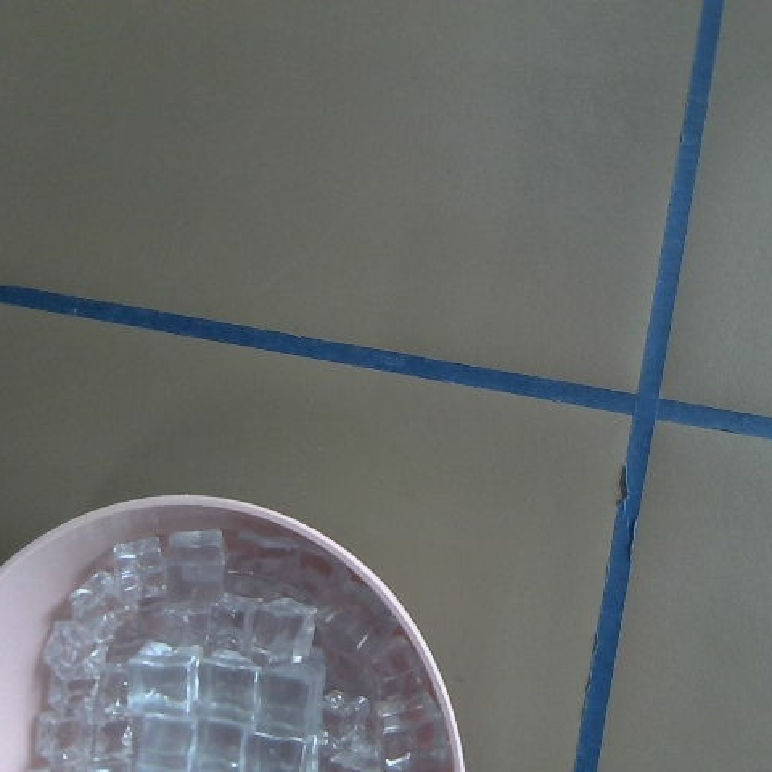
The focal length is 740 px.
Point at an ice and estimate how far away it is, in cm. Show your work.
Location: (288, 687)
Endpoints: (288, 733), (292, 662)
Span in the image = sqrt((292 - 288)^2 + (733 - 662)^2) = 71 px
Physical span ≈ 2.7 cm
Distance from the camera = focal length * physical span / span in the image = 740 * 2.7 / 71 = 28.1 cm
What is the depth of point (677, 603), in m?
0.340
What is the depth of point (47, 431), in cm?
37.6
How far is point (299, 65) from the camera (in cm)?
38.7
